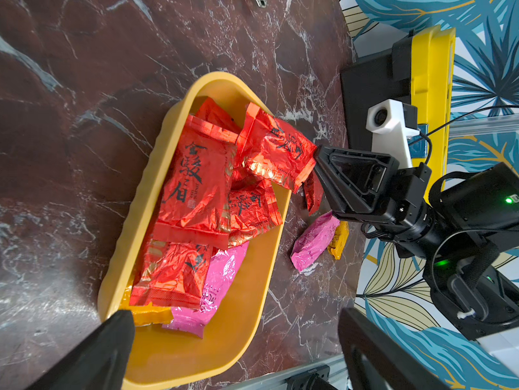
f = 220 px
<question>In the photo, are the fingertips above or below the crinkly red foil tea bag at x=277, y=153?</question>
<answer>In the photo, the fingertips are below the crinkly red foil tea bag at x=277, y=153.</answer>
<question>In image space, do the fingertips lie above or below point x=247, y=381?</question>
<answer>In the photo, the fingertips are above point x=247, y=381.</answer>
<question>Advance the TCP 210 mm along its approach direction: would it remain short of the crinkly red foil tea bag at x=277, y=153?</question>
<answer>no</answer>
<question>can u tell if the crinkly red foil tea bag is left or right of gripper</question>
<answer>To line up with the crinkly red foil tea bag, the gripper must shift right.</answer>
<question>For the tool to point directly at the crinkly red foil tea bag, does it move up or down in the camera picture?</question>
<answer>For the jaws to point directly at the crinkly red foil tea bag, the camera frame direction is up.</answer>
